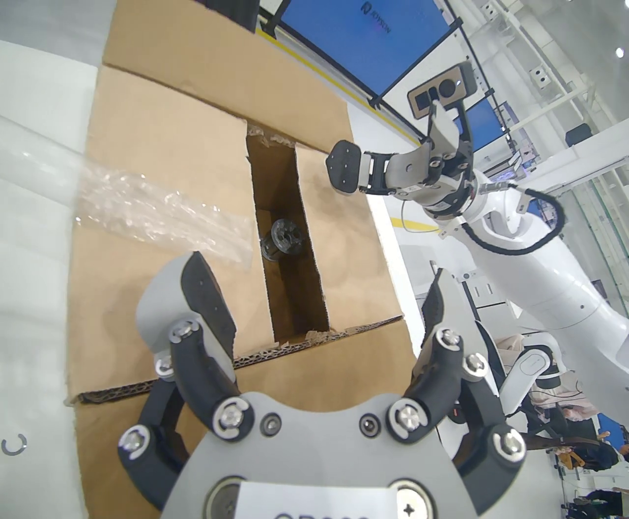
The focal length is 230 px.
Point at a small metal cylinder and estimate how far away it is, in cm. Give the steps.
Location: (285, 238)
Opposite edges: (275, 222), (286, 255)
Size in pixels = sqrt((286 - 275)^2 + (255 - 222)^2) = 35 px
Physical size: about 5.3 cm
Depth = focal length * physical size / size in pixels = 230 * 5.3 / 35 = 34.8 cm
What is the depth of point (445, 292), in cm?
10.3
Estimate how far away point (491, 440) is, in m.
0.06
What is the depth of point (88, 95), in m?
0.29
